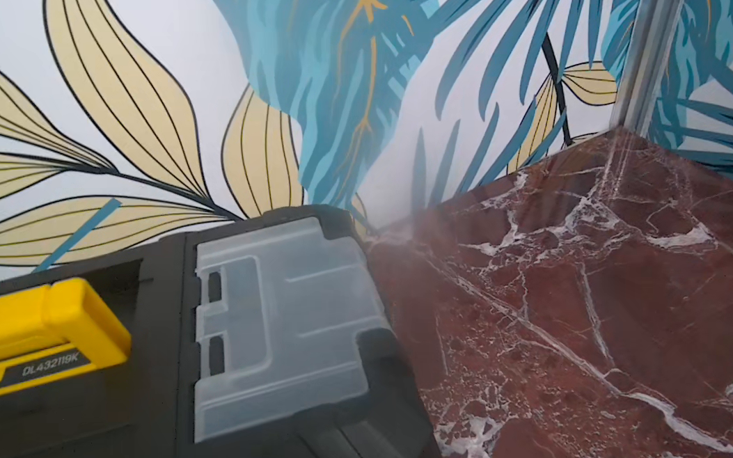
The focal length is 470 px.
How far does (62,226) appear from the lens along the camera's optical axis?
405 mm

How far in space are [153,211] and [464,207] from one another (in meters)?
0.367

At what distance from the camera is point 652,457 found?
36.1cm

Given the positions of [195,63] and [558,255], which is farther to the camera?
[558,255]

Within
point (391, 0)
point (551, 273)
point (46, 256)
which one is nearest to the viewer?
point (46, 256)

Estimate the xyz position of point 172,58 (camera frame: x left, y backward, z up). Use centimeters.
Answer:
(16.7, -39.2, 13.6)

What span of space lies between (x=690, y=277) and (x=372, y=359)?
1.364 ft

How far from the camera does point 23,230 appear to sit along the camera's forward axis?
0.389 metres

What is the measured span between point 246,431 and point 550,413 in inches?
11.24

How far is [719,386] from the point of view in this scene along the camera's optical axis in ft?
1.314

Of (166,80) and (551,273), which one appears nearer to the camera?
(166,80)

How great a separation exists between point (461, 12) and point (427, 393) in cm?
37.2

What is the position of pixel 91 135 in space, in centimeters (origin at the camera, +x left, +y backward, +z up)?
(23.7, -38.5, 7.5)

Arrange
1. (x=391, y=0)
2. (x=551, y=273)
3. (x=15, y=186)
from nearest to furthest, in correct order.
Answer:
1. (x=15, y=186)
2. (x=391, y=0)
3. (x=551, y=273)

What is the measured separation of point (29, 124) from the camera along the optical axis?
0.357 metres

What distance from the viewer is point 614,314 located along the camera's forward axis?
46.1 centimetres

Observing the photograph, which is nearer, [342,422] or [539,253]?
[342,422]

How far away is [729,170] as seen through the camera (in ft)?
2.163

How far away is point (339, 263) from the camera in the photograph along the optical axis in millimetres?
269

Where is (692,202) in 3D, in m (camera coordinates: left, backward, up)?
(-0.372, -0.575, 0.028)

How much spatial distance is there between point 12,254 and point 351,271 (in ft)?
1.099

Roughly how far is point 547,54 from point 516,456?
45.7cm

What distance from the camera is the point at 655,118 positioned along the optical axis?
722 mm
